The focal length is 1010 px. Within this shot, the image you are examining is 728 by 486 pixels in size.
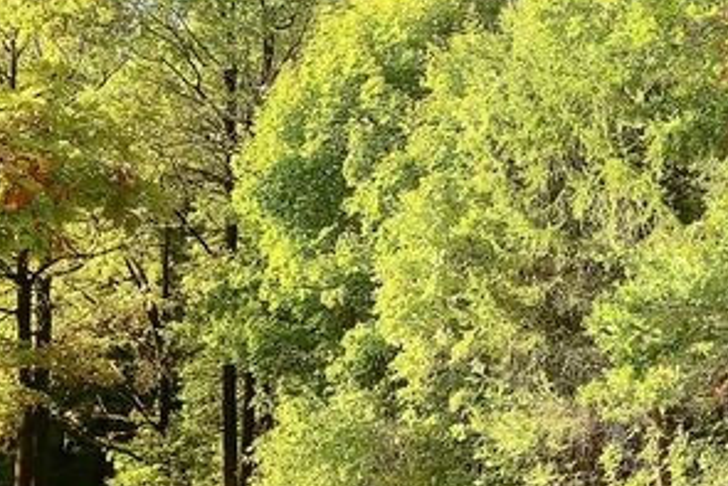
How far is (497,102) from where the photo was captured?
15.1 m

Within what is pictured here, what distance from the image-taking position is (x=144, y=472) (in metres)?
29.7

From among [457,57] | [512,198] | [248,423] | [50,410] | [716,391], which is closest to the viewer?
[716,391]

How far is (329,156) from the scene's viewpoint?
20.4m

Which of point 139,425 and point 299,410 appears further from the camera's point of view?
point 139,425

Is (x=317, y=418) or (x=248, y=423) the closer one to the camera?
(x=317, y=418)

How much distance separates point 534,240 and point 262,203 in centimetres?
790

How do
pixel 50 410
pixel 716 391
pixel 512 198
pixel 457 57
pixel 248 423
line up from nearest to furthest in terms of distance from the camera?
pixel 716 391, pixel 512 198, pixel 457 57, pixel 50 410, pixel 248 423

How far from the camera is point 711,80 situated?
717cm

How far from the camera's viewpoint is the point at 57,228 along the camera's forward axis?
4.96 meters

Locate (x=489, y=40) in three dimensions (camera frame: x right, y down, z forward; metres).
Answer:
(2.04, -3.29, 16.32)

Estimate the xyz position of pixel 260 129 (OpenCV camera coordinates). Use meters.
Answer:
(-2.12, -2.37, 21.59)

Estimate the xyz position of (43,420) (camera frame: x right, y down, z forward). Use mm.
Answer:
(-6879, 3847, 23324)

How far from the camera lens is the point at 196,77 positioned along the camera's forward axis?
25.7 m

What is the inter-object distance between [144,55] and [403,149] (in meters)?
8.98

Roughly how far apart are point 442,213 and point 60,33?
9.39 m

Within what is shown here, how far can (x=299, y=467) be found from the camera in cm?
1724

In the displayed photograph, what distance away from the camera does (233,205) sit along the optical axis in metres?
23.0

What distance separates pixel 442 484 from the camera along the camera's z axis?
16.4m

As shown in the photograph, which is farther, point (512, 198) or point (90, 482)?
point (90, 482)

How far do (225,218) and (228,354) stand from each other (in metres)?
4.05

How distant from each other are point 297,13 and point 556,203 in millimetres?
12642

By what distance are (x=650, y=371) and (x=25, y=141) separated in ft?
17.3
